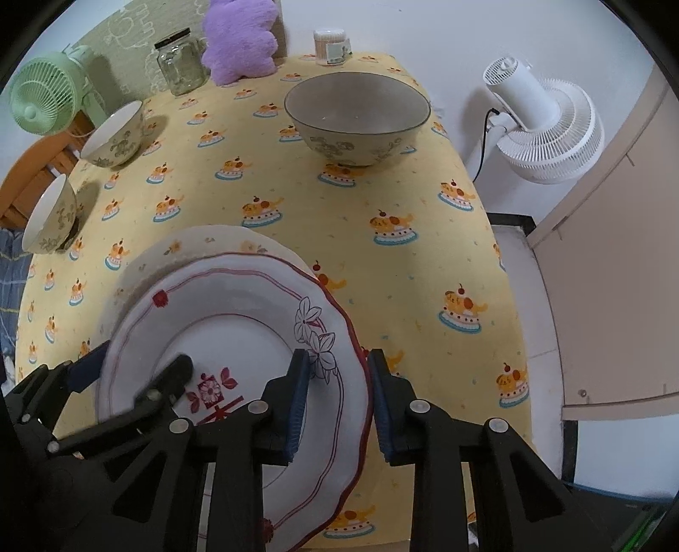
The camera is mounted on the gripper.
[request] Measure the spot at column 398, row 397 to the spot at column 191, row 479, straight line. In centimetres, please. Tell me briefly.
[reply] Looks like 7.1cm.
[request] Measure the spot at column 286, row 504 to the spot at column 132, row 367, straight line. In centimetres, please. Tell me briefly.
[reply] Looks like 12.3cm.
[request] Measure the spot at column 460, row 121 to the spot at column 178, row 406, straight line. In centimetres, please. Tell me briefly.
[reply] Looks like 78.9cm.
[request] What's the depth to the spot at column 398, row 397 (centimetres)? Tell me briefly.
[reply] Approximately 8.3cm.
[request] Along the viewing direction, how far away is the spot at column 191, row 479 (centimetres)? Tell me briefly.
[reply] Approximately 4.9cm.
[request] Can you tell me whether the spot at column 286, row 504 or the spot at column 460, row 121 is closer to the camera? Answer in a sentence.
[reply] That would be the spot at column 286, row 504.
